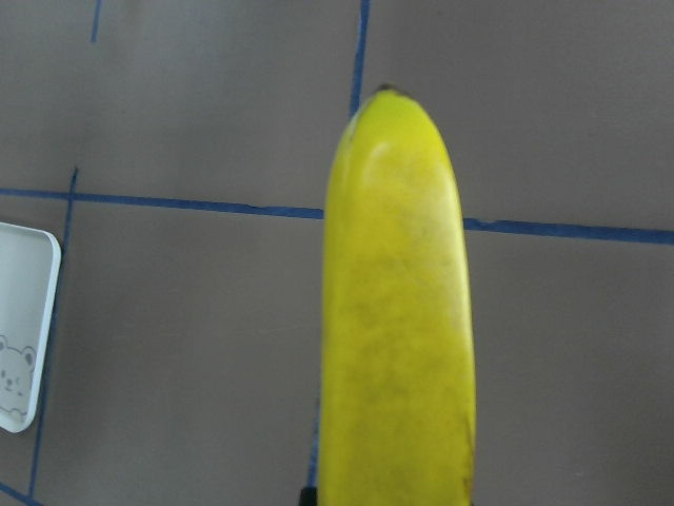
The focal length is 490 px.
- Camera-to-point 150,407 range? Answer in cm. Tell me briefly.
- I'd say 54.9 cm.
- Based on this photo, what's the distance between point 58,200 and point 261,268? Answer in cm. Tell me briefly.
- Just about 34.8 cm.
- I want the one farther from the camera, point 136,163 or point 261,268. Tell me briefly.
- point 136,163
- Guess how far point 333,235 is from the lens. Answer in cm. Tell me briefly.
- 11.4 cm.
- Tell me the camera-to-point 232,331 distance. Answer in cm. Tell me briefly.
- Roughly 50.7 cm from the viewpoint.
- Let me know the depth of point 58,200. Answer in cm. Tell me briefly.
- Approximately 65.4 cm.
